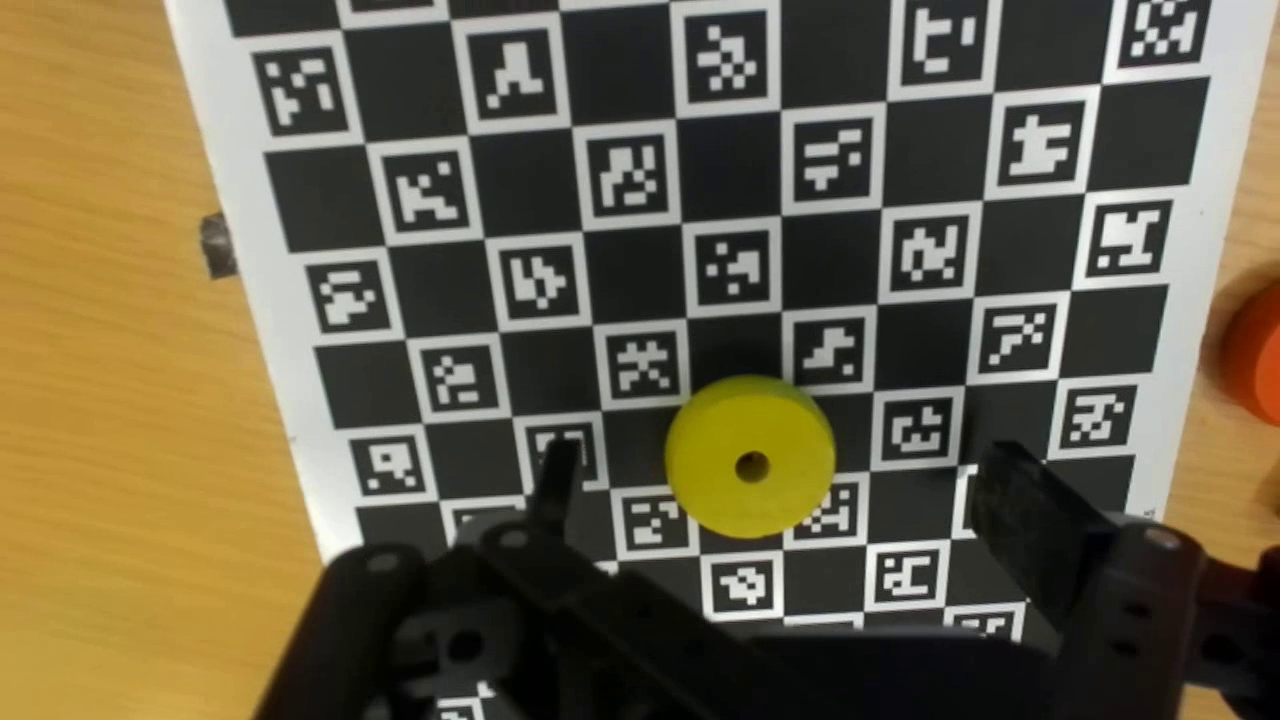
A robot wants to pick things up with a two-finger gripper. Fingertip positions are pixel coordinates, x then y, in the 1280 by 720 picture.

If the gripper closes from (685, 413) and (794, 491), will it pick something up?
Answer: No

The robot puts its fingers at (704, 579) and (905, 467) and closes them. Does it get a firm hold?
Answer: No

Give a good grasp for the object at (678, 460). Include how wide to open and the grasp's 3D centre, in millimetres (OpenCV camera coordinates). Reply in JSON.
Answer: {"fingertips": [[621, 480], [878, 413]], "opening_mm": 58, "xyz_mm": [23, 18, 162]}

